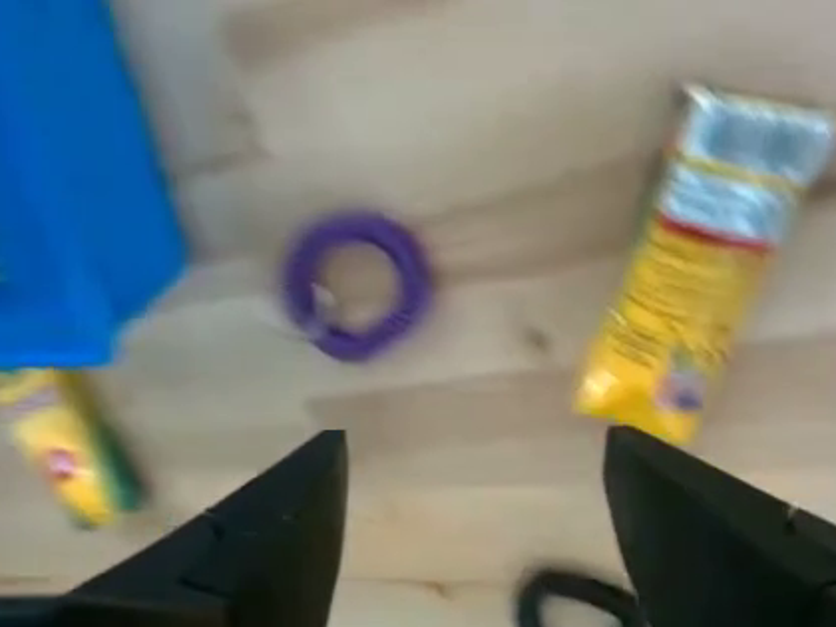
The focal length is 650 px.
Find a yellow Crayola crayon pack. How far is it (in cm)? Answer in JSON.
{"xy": [66, 440], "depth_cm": 27.7}
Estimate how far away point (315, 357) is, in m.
0.245
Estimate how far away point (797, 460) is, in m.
0.206
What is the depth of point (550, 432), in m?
0.228
